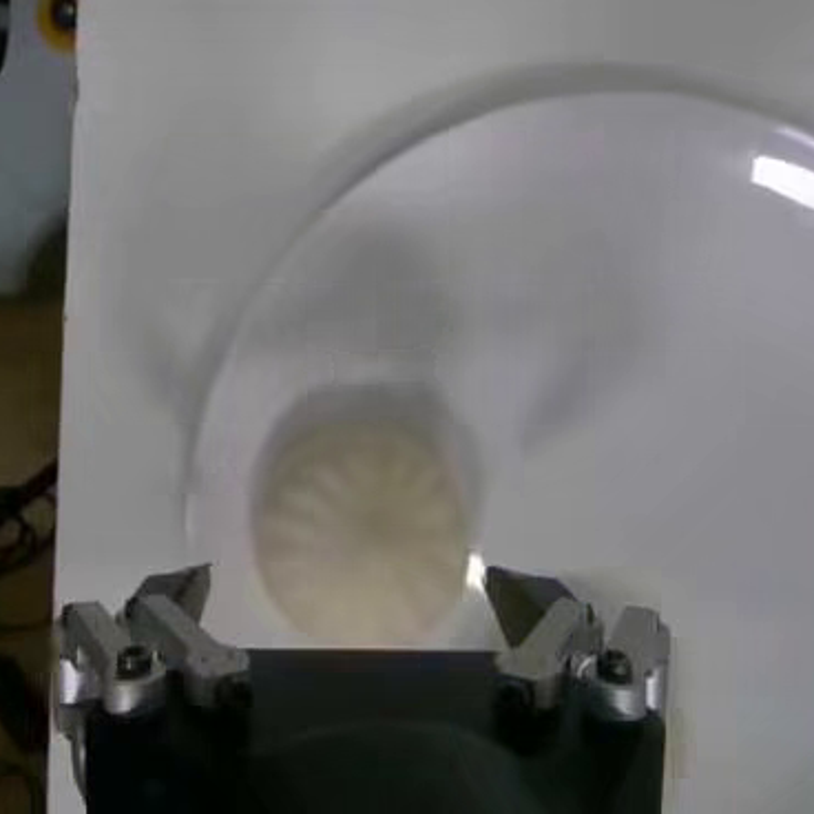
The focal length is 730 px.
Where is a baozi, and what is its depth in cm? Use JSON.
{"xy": [363, 509], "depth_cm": 23.9}
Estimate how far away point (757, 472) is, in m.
0.285
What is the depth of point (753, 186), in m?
0.269
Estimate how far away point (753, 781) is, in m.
0.289
